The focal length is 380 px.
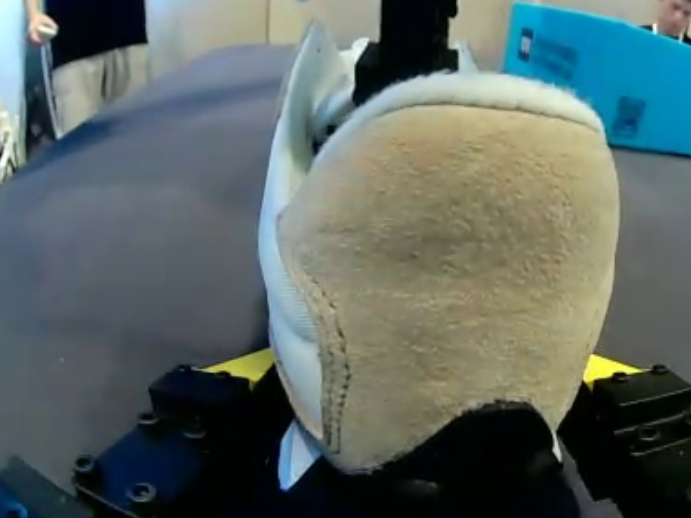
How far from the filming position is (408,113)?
0.047 metres

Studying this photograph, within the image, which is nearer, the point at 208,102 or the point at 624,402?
the point at 624,402

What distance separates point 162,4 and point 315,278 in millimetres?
2230

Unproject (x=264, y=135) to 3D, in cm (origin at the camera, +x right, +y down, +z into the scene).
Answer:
(-7.8, -11.1, 33.8)

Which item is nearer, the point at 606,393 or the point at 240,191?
the point at 606,393

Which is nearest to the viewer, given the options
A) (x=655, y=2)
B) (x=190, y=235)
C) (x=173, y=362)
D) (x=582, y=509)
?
(x=582, y=509)

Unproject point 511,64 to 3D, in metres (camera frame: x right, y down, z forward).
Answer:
(0.278, -0.335, 0.552)

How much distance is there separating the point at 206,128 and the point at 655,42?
0.480 m

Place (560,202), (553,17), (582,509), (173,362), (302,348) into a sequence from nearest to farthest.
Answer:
(560,202) → (302,348) → (582,509) → (173,362) → (553,17)

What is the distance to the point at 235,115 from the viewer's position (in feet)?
1.274

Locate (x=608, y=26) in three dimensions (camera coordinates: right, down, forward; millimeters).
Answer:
(264, -239, 271)

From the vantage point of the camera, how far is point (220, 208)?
0.243 m

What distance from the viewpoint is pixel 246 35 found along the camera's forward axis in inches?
69.11

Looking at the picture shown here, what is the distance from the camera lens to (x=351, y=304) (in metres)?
0.060

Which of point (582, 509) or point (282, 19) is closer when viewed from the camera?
point (582, 509)

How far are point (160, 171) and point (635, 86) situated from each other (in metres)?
0.469

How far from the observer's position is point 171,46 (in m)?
1.726

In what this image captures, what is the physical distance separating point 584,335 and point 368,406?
4.1 centimetres

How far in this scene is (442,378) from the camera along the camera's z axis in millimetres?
59

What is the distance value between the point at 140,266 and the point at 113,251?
0.030m

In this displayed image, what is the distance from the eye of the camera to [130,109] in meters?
0.430

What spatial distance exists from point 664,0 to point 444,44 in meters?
1.528

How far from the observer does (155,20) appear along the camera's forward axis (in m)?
1.598
